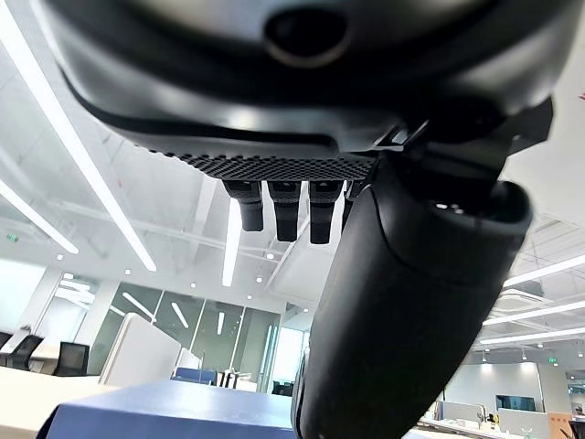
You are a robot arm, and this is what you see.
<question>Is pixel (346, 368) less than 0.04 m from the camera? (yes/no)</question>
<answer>No</answer>
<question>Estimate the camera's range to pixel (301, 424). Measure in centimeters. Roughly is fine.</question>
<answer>Approximately 9 cm</answer>
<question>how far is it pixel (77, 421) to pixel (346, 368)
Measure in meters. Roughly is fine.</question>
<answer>Approximately 0.17 m</answer>
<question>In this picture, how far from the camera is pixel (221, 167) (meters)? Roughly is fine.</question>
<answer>Approximately 0.09 m</answer>
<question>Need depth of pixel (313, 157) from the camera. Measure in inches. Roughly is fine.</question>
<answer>Approximately 3 in</answer>
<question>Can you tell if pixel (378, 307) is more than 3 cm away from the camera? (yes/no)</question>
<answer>Yes</answer>
